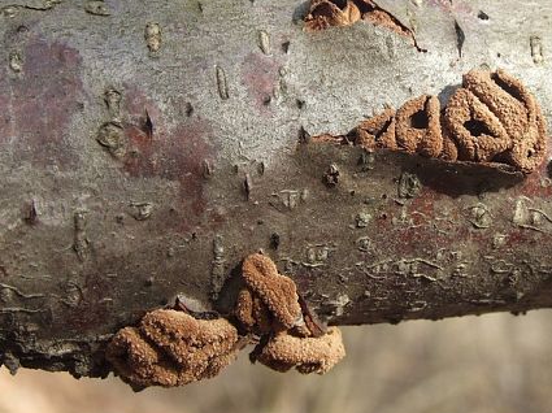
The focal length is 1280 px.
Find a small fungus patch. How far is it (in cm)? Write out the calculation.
Position in the image: (220, 339)
Opposite edges: (105, 355), (337, 329)
Apparent size = sqrt((337 - 105)**2 + (355 - 329)**2) = 233 px
True size ~ 2.6 cm
Depth = focal length * true size / apparent size = 1280 * 2.6 / 233 = 14.3 cm
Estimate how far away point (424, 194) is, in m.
0.143
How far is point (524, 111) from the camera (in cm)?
14.2
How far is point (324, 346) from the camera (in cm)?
14.8
